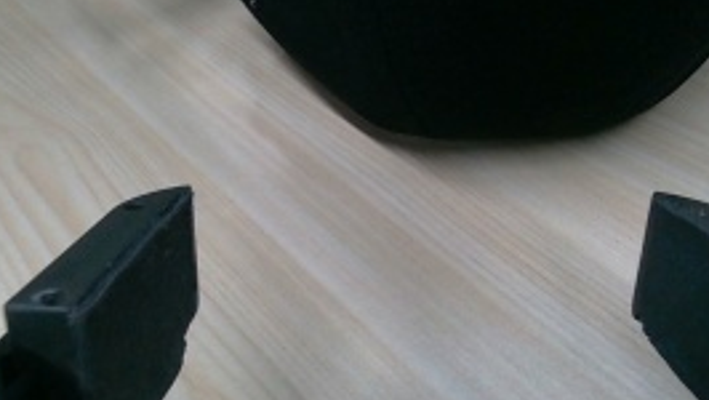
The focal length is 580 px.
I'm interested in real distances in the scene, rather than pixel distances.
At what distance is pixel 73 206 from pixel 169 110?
45 mm

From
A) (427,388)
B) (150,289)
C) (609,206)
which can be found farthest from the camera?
(609,206)

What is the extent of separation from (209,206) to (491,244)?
0.081m

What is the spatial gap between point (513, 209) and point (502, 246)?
0.044 feet

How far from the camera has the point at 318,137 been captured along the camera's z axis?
18.3cm

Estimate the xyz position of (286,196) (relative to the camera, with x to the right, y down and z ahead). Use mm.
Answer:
(-20, -1, 169)

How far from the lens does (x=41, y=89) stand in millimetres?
207

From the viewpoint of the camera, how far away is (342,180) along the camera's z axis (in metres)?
0.172

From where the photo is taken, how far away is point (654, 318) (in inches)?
3.63

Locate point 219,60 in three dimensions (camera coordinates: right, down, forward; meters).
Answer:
(-0.049, -0.051, 0.211)

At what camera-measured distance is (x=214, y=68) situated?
0.686ft

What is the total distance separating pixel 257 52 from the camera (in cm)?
21.3

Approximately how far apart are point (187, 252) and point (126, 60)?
0.154m

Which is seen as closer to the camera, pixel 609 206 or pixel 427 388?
pixel 427 388

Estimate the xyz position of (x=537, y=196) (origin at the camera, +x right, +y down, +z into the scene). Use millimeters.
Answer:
(52, -1, 163)

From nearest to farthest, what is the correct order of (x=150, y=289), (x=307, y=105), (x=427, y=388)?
1. (x=150, y=289)
2. (x=427, y=388)
3. (x=307, y=105)

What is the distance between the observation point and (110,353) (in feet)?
0.220

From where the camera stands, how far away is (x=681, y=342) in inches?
3.40

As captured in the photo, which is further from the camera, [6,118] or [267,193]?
[6,118]

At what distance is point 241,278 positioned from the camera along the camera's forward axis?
0.153 m

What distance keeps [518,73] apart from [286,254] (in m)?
0.078
